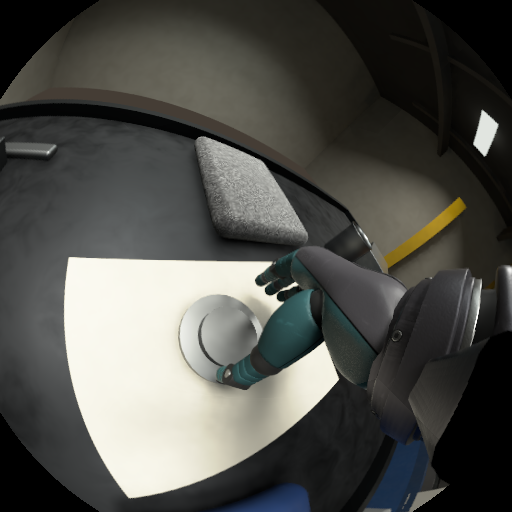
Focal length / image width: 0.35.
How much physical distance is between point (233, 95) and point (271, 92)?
0.994m

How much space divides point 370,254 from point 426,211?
5021 millimetres

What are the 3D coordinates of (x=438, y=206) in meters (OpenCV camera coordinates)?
(4.765, -1.292, 2.856)

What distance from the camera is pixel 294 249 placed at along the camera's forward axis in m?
0.379

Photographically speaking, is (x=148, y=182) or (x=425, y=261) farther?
(x=425, y=261)

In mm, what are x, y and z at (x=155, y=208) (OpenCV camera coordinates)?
(-138, -65, 216)

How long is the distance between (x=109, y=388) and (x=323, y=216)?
75.6 centimetres

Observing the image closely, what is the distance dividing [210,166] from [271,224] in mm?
153

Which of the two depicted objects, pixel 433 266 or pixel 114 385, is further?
pixel 433 266

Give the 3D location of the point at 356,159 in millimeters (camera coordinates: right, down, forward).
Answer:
(3246, -3117, 4631)

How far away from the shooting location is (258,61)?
7.874 ft

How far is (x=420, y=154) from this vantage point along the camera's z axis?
301.8 centimetres

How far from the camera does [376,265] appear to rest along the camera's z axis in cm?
51.1

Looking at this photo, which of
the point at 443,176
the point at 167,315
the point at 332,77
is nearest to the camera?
the point at 167,315

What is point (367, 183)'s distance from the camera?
444.4 cm

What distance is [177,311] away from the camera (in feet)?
0.540

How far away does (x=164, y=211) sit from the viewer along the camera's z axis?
0.224 metres

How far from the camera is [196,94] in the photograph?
2808 millimetres

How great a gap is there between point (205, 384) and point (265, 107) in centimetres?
536.9

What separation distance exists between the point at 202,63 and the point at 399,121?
5785mm

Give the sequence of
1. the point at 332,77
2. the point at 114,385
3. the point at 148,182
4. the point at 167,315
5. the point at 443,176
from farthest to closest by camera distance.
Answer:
the point at 332,77, the point at 443,176, the point at 148,182, the point at 167,315, the point at 114,385

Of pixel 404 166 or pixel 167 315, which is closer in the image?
pixel 167 315

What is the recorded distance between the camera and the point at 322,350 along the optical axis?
25.7 cm
